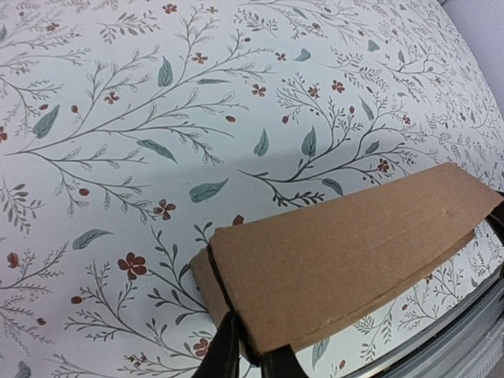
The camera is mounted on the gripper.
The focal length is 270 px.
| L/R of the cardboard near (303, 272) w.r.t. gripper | right |
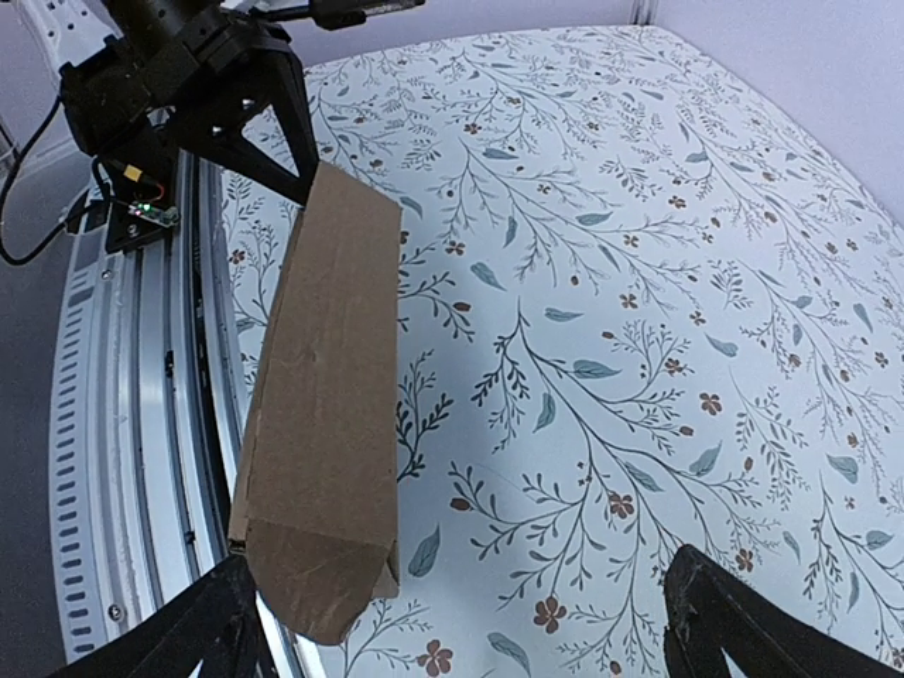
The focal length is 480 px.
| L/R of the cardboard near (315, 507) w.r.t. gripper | left |
